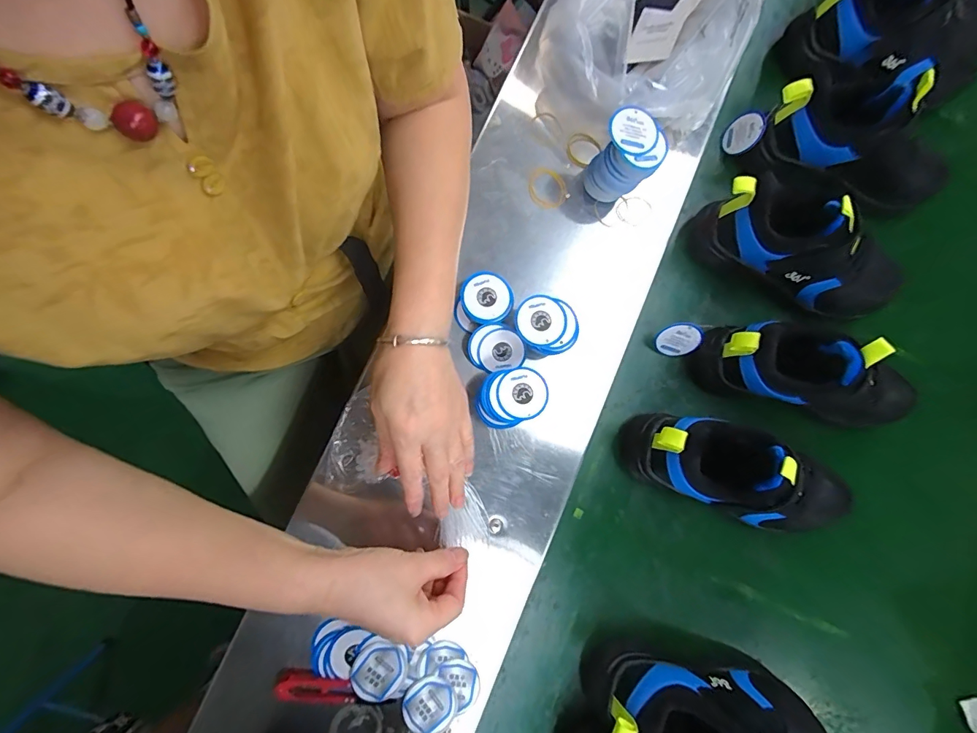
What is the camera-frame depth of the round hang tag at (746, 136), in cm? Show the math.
Edges: (725, 153), (765, 113)
Physical size across the line of sight ≈ 6.9 cm
Size in pixels = sqrt((765 - 725)^2 + (153 - 113)^2) = 57 px
Focal length ≈ 420 px
Depth = focal length * physical size / size in pixels = 420 * 6.9 / 57 = 50.8 cm
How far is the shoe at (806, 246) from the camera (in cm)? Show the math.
Edges: (706, 205), (895, 294)
Physical size across the line of sight ≈ 22.3 cm
Size in pixels = sqrt((895 - 706)^2 + (294 - 205)^2) = 209 px
Depth = focal length * physical size / size in pixels = 420 * 22.3 / 209 = 44.8 cm
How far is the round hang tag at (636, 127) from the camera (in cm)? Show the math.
Edges: (608, 130), (659, 130)
Physical size across the line of sight ≈ 4.9 cm
Size in pixels = 659 - 608 = 51 px
Depth = focal length * physical size / size in pixels = 420 * 4.9 / 51 = 40.4 cm
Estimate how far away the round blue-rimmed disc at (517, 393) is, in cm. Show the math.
Edges: (494, 396), (548, 396)
Physical size across the line of sight ≈ 5.1 cm
Size in pixels = 548 - 494 = 54 px
Depth = focal length * physical size / size in pixels = 420 * 5.1 / 54 = 39.7 cm
